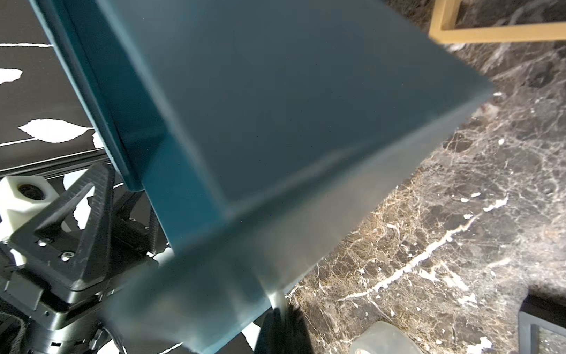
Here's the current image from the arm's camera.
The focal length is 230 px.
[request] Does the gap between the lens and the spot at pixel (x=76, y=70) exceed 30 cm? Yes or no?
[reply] no
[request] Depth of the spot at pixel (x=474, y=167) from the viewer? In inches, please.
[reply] around 7.1 in
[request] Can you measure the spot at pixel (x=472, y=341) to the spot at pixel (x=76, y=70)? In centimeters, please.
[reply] around 36.2 cm
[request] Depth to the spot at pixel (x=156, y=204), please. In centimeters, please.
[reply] around 19.1 cm
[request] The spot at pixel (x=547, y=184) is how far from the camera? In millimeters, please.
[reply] around 150 mm
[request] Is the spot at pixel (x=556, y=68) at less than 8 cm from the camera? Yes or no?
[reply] no
